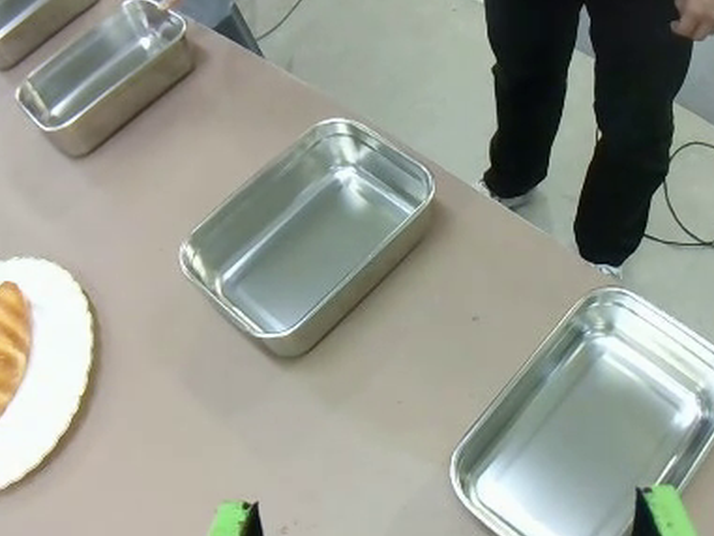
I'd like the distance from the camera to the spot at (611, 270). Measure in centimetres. about 146.6 centimetres
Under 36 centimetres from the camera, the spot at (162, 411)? nope
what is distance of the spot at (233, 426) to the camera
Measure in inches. about 19.5 inches
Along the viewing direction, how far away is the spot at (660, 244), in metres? about 1.534 metres
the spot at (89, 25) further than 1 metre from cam nope
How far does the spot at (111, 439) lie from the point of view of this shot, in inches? about 19.8 inches
